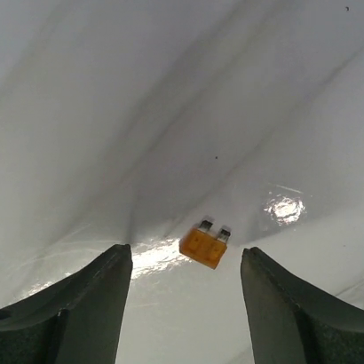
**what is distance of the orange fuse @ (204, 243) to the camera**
15.7 cm

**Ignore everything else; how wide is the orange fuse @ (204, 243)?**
1.9 cm

